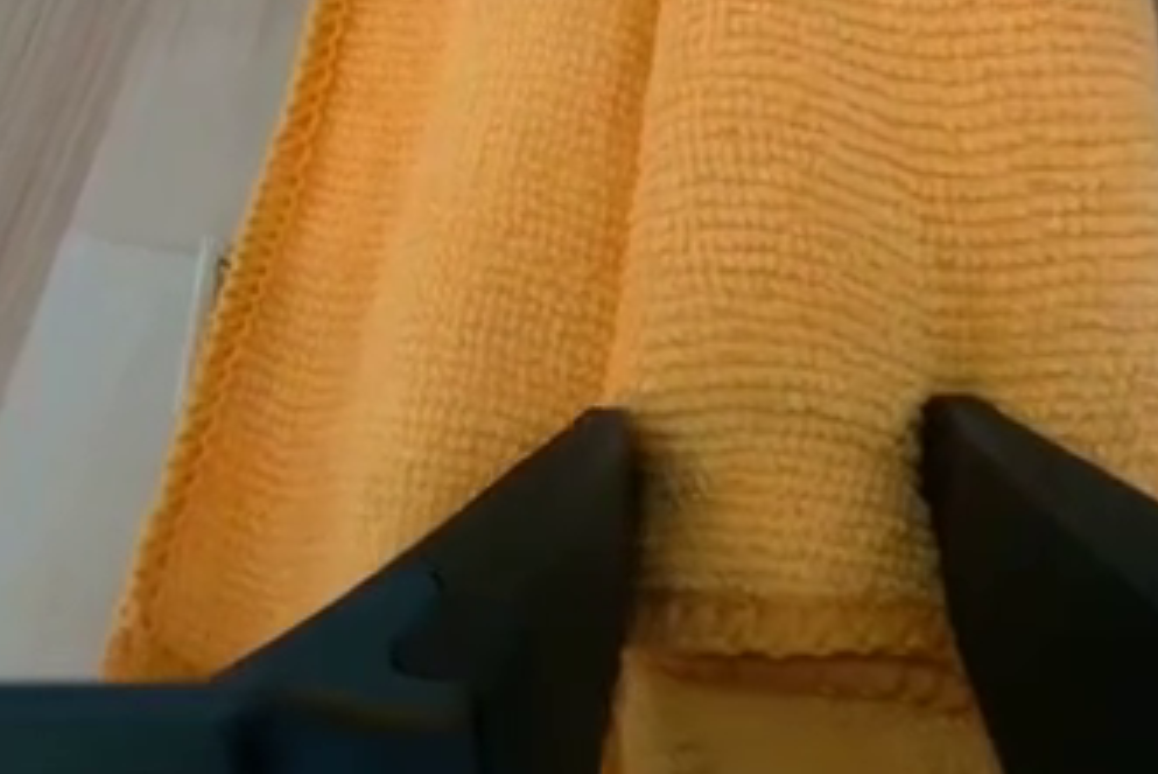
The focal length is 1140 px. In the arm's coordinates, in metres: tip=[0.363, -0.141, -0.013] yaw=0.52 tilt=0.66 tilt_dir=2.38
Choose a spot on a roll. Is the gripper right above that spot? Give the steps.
Roll: at (785, 443)
Where the gripper would land: (772, 457)
Offset right in the picture ≈ 0.003 m
Offset up in the picture ≈ 0.001 m
Picture right, in the arm's axes = (cos(yaw), sin(yaw)) = (cos(0.52), sin(0.52)) = (0.868, 0.497)
Picture up, in the arm's axes = (-sin(yaw), cos(yaw)) = (-0.497, 0.868)
Move = offset right × picture right + offset up × picture up = 0.003 × (0.868, 0.497) + 0.001 × (-0.497, 0.868) = (0.002, 0.002) m
New position = tip + move = (0.363, -0.141) + (0.002, 0.002) = (0.365, -0.139) m
Distance to move = √(0.002² + 0.002²) = 0.003 m
Lined up (within 0.02 m)? 0.003 < 0.02, so yes
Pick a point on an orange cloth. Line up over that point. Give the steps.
Orange cloth: at (428, 145)
Where the gripper would land: (772, 457)
Offset right in the picture ≈ -0.036 m
Offset up in the picture ≈ 0.034 m
Picture right, in the arm's axes = (cos(yaw), sin(yaw)) = (cos(0.52), sin(0.52)) = (0.868, 0.497)
Picture up, in the arm's axes = (-sin(yaw), cos(yaw)) = (-0.497, 0.868)
Move = offset right × picture right + offset up × picture up = -0.036 × (0.868, 0.497) + 0.034 × (-0.497, 0.868) = (-0.048, 0.012) m
New position = tip + move = (0.363, -0.141) + (-0.048, 0.012) = (0.315, -0.129) m
Distance to move = √((-0.048)² + 0.012²) = 0.049 m
Lined up before the move (within 0.02 m)? 0.049 ≥ 0.02, so no
